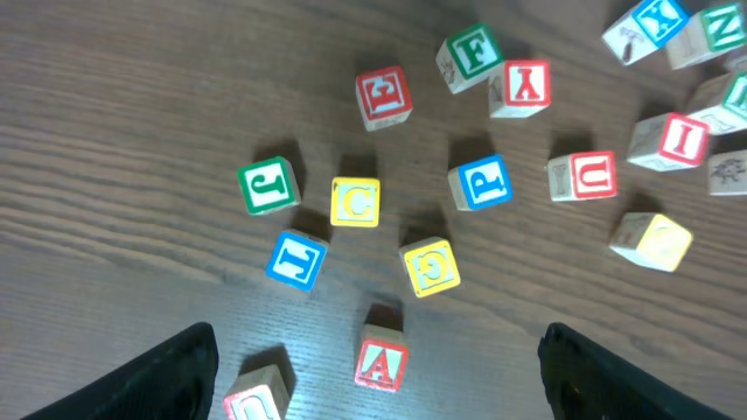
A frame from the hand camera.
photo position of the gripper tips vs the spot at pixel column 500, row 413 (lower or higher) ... Higher.
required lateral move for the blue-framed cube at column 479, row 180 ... Right.
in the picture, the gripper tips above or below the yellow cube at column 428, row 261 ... Below.
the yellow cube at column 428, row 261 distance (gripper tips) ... 14.8 centimetres.
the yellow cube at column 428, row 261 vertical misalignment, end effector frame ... Down: 6.2 centimetres.
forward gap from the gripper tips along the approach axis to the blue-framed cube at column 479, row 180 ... 15.5 centimetres.
